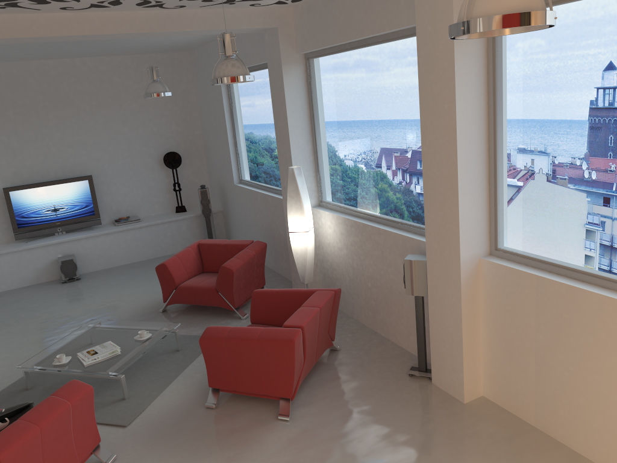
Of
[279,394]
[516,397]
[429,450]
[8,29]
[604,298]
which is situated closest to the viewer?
[604,298]

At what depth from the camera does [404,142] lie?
4.90 metres

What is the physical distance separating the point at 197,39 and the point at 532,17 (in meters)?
7.03

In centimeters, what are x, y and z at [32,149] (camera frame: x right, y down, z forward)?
(-457, -136, 885)

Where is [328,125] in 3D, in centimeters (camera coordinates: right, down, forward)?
(23, -120, 605)

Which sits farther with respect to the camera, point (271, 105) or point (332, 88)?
point (271, 105)

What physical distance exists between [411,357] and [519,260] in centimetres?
169

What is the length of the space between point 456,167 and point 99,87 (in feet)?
24.0

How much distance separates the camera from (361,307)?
19.5ft

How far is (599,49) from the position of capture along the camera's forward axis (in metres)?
3.10

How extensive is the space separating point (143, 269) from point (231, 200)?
188 centimetres

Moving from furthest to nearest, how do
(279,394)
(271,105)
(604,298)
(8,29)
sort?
1. (271,105)
2. (8,29)
3. (279,394)
4. (604,298)

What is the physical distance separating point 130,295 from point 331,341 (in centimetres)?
375

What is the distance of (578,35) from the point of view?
320cm

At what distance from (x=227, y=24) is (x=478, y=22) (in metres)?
4.35

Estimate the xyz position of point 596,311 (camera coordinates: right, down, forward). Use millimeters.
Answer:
(1789, 499, 3316)

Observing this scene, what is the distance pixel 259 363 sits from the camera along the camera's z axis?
4430 mm

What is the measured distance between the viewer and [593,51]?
10.3ft

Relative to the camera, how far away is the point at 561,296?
3.53m

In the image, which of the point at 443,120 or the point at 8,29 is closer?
the point at 443,120

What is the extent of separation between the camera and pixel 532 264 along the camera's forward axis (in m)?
3.82

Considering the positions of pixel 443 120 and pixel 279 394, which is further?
pixel 279 394

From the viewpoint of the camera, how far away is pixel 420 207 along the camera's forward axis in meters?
4.87
